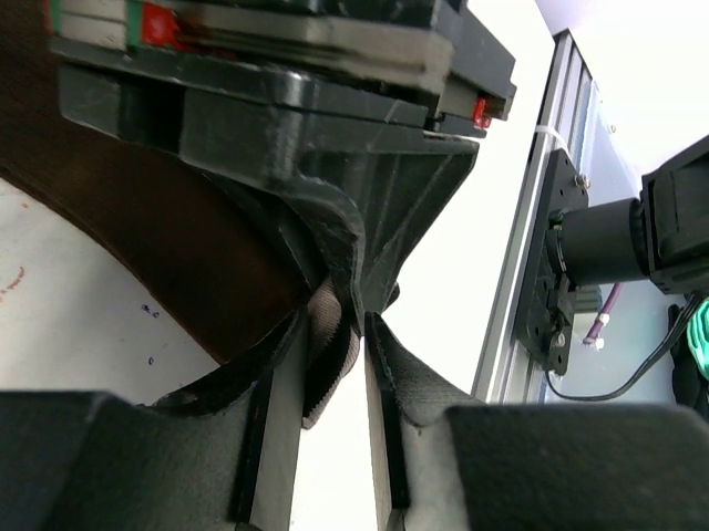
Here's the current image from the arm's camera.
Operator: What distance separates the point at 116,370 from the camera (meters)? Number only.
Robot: 0.133
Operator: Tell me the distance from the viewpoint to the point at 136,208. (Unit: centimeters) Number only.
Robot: 13.9
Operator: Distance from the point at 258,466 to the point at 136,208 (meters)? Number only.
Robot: 0.099
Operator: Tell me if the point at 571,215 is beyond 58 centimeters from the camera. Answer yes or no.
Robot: no
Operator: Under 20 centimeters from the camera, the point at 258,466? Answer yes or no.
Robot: yes
